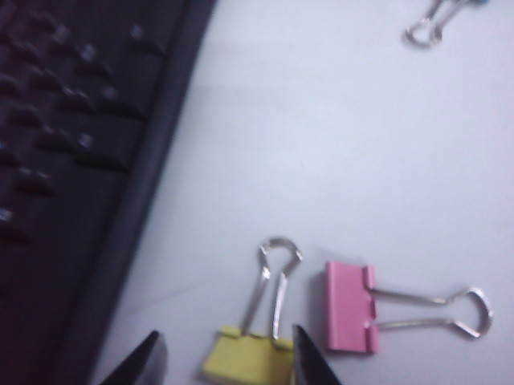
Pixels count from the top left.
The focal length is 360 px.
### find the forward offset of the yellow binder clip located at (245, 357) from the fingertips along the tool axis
0.6 centimeters

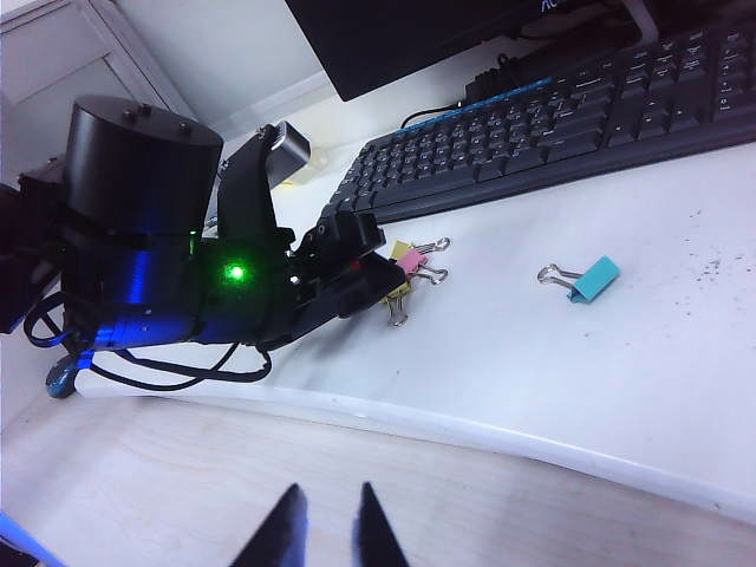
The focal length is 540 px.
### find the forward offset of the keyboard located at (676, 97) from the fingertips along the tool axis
31.4 centimeters

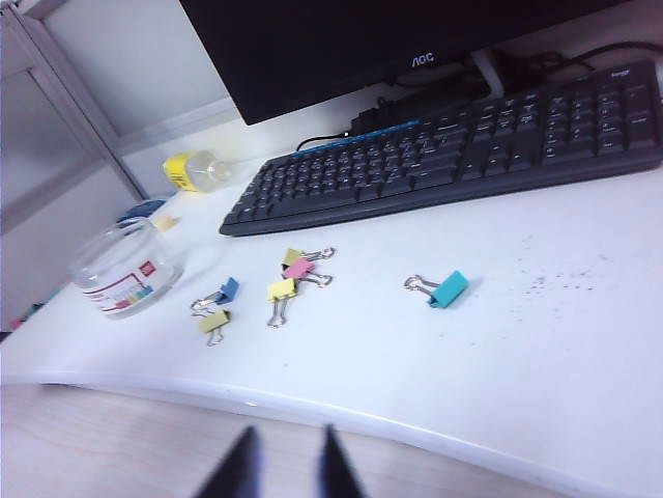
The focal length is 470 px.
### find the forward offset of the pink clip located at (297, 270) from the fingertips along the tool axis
27.8 centimeters

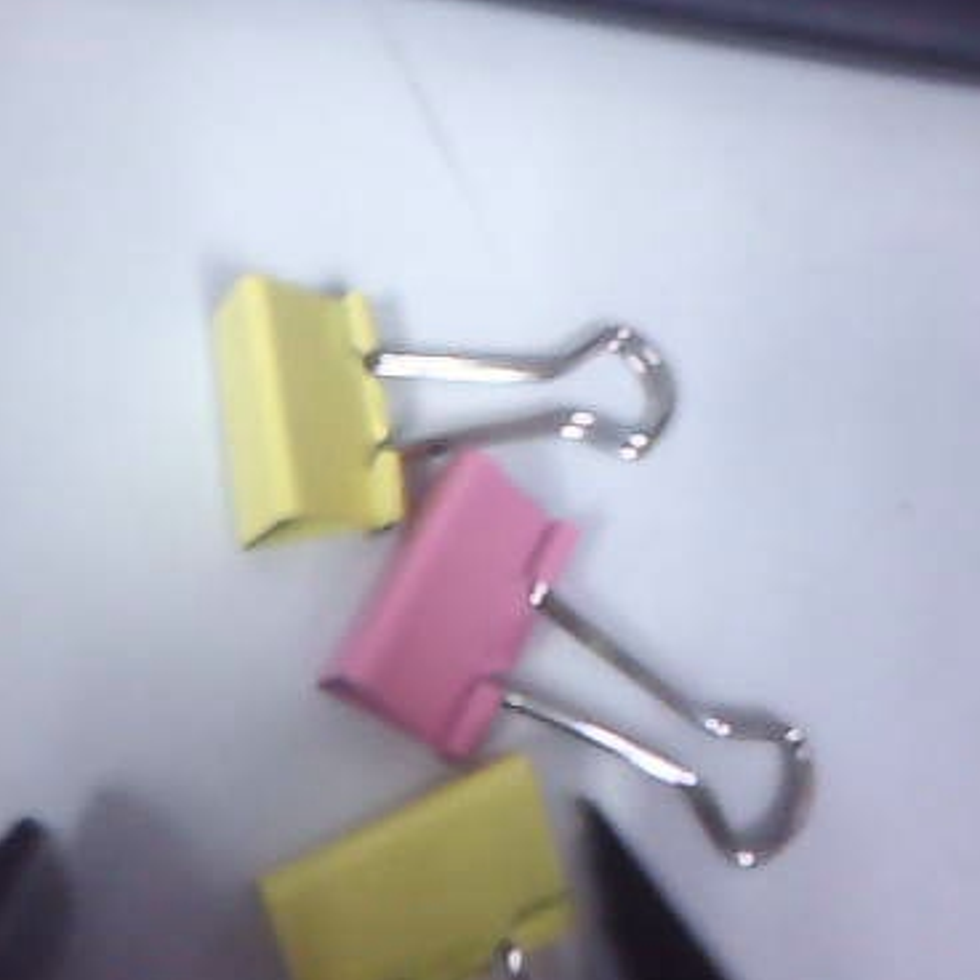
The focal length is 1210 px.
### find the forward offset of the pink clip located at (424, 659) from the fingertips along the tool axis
1.6 centimeters

